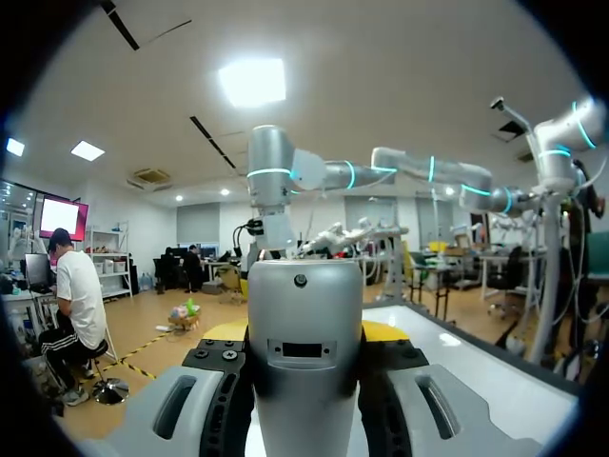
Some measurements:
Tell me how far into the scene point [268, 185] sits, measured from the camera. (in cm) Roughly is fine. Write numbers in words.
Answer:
Forty-one centimetres
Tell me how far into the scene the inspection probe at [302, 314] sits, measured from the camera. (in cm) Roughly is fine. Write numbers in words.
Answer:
Seven centimetres
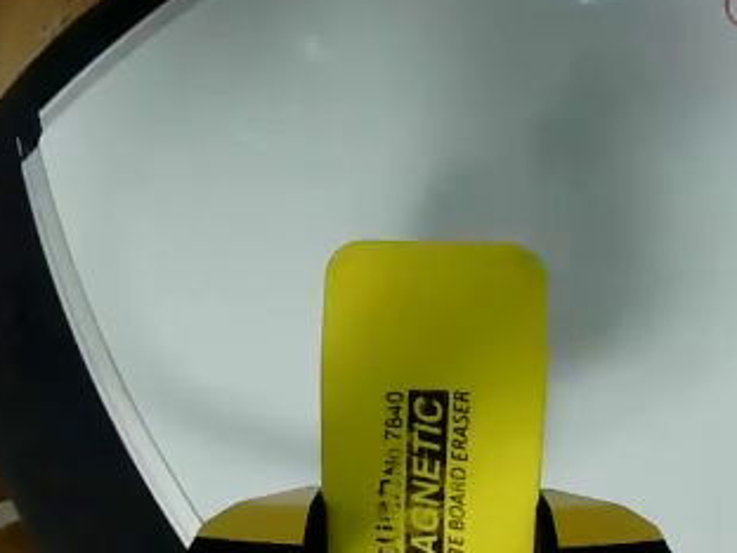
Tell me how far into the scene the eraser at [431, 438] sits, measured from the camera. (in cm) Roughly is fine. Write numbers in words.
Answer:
Nine centimetres
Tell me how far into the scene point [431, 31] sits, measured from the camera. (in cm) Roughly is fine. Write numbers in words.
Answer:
Twenty centimetres
